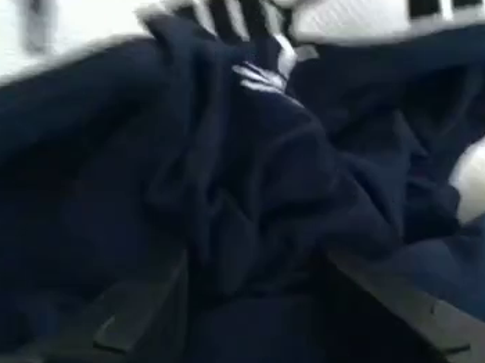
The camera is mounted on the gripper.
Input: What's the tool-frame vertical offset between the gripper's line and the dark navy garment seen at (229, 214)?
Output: Up: 1.6 centimetres
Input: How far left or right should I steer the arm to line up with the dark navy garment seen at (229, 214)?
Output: Left: 0.7 centimetres
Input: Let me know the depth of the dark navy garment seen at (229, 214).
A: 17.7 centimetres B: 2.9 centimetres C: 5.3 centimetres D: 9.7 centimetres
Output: D
